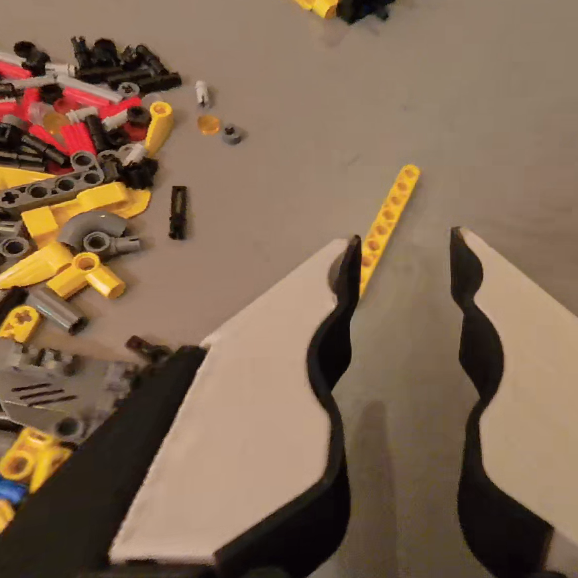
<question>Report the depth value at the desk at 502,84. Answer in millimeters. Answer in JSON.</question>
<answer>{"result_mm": 260}</answer>
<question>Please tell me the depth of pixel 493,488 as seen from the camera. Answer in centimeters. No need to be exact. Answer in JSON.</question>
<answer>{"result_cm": 7}</answer>
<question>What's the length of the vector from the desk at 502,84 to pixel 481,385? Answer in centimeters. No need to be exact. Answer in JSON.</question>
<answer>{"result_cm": 21}</answer>
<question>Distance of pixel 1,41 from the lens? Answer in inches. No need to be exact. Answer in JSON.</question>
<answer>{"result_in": 9}</answer>
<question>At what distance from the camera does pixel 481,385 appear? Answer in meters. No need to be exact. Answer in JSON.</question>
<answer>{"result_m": 0.10}</answer>
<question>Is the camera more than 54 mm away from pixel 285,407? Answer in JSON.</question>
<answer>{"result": true}</answer>
